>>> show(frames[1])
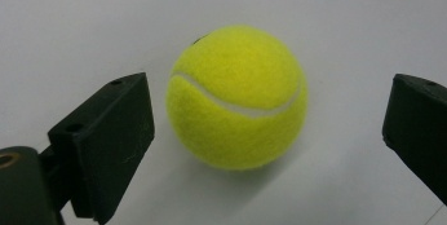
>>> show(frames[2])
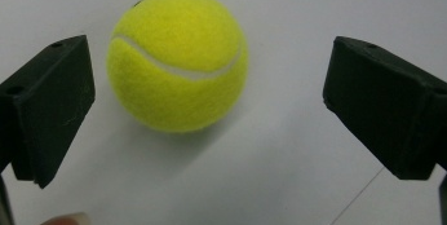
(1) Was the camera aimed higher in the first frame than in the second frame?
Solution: Yes.
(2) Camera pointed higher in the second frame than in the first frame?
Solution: No.
